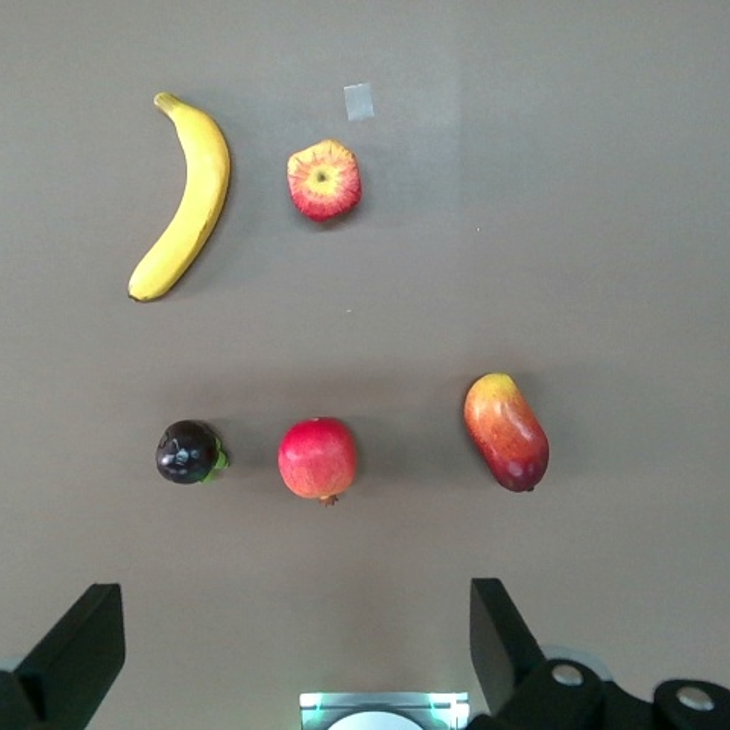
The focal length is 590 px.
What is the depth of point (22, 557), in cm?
66.3
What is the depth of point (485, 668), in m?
0.134
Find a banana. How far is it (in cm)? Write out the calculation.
Pixel: (189, 228)
Edges: (171, 286), (195, 109)
Apparent size = sqrt((195 - 171)^2 + (286 - 109)^2) = 179 px
Actual size: about 16.3 cm
Distance from the camera = focal length * actual size / apparent size = 590 * 16.3 / 179 = 53.7 cm
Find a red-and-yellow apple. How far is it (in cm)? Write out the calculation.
Pixel: (324, 174)
Edges: (311, 147), (338, 214)
Apparent size = sqrt((338 - 311)^2 + (214 - 147)^2) = 72 px
Actual size: about 6.1 cm
Distance from the camera = focal length * actual size / apparent size = 590 * 6.1 / 72 = 50.0 cm
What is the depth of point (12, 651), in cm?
69.5
